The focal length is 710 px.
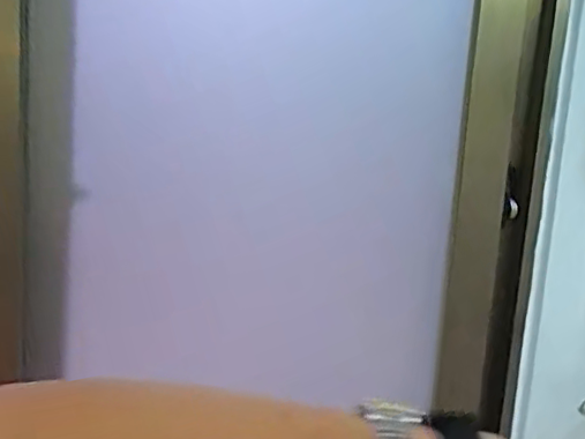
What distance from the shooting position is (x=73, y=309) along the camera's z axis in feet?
5.30

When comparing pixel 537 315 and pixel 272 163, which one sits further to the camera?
pixel 537 315

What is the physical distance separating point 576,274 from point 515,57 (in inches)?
18.60

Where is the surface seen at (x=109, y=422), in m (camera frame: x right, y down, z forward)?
(-0.080, 0.089, 0.321)

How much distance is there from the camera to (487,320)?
1.50 m

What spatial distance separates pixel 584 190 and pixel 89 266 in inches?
41.20

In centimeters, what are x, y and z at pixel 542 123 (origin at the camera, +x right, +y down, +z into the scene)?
(50.7, -19.6, 138.6)

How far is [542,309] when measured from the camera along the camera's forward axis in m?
1.46

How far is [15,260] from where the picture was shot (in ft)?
5.33

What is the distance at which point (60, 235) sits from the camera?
4.882 feet

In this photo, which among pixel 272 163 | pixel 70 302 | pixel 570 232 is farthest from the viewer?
pixel 70 302

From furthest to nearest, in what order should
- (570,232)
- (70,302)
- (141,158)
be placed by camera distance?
1. (70,302)
2. (570,232)
3. (141,158)

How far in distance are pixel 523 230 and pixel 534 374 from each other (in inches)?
12.19

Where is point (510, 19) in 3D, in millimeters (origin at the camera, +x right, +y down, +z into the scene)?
(417, -384, 1313)

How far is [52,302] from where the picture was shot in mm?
1690

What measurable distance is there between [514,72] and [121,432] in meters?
1.23

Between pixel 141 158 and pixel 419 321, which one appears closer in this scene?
pixel 141 158

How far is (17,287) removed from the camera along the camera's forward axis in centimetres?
164.5

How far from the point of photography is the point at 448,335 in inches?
61.03

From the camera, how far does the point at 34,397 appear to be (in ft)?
1.08

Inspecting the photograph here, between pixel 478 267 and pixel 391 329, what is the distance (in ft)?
0.79

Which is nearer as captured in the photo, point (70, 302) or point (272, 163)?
point (272, 163)

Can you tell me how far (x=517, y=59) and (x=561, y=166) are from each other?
0.23 metres
